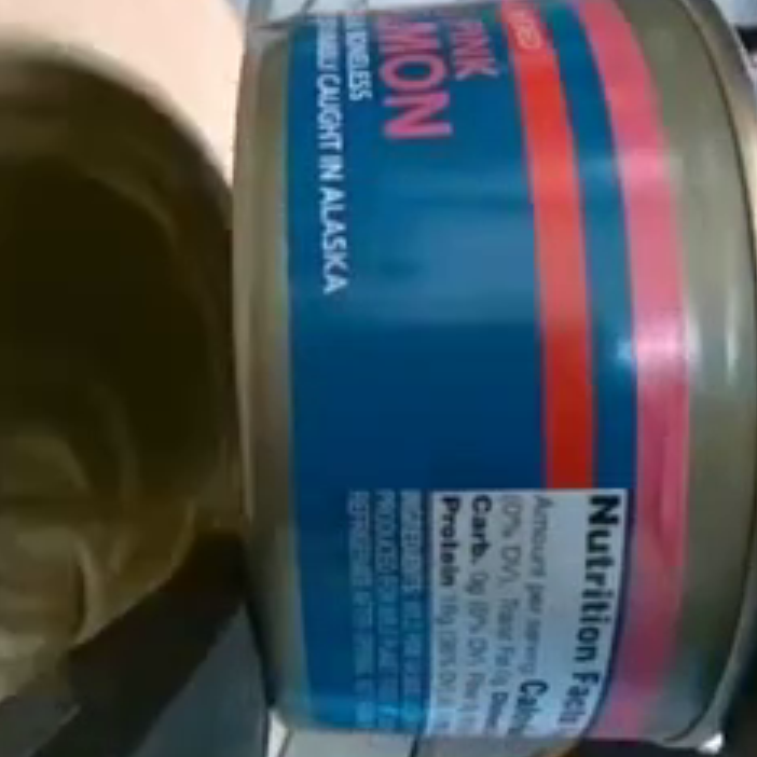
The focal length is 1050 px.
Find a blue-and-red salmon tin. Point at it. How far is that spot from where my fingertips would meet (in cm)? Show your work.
Where the fingertips would meet: at (498, 585), depth: about 10.9 cm
Blue-and-red salmon tin: at (512, 347), depth: about 8.5 cm
Ahead = object depth - fingertip depth = 8.5 - 10.9 = -2.4 cm
Right of the fingertips: about -0.1 cm
Down from the fingertips: about -2.3 cm
Straight-line distance = sqrt(ahead^2 + right^2 + down^2) = sqrt((-2.4)^2 + (-0.1)^2 + (-2.3)^2) = 3.3 cm
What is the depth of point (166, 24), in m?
0.175
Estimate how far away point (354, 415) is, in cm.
8.6
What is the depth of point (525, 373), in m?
0.085
